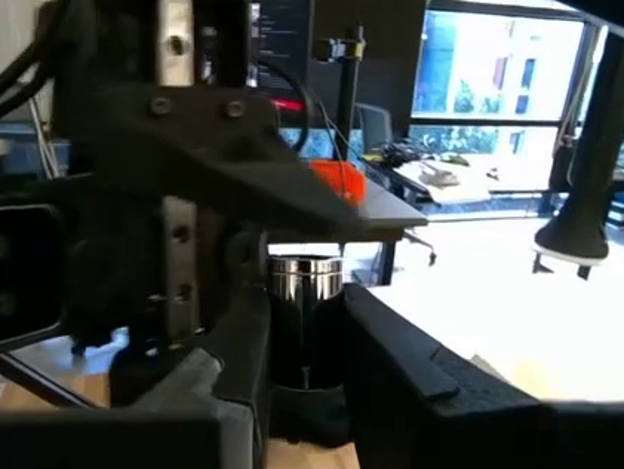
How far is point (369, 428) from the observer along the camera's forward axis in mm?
81

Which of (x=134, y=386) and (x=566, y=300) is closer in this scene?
(x=134, y=386)

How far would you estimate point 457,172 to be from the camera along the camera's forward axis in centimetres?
232.8

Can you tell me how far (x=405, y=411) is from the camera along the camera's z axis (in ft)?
0.218

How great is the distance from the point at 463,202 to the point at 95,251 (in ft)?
7.039

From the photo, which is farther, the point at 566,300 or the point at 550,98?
the point at 550,98

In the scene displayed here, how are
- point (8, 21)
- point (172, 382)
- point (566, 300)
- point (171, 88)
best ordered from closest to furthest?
point (172, 382) < point (171, 88) < point (566, 300) < point (8, 21)

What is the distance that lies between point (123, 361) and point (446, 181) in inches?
87.39

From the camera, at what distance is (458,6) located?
3553 mm

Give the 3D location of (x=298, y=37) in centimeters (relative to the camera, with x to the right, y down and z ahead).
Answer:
(-2.7, -37.9, 92.0)

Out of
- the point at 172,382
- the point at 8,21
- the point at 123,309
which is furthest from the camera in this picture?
the point at 8,21

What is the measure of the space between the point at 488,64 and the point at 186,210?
4097mm

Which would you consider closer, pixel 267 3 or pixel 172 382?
pixel 172 382

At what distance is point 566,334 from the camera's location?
3.803ft

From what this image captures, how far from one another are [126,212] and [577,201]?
1988 mm

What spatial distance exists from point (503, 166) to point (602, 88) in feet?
2.887

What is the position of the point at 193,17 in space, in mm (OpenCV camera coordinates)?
(-38, -70, 149)

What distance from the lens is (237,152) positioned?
0.471ft

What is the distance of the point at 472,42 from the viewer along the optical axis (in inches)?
144.82

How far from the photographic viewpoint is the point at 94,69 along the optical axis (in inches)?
5.34

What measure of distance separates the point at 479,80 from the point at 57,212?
13.368ft

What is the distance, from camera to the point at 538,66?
13.004 feet

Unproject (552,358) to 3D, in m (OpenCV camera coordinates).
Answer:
(0.492, 0.255, 1.054)
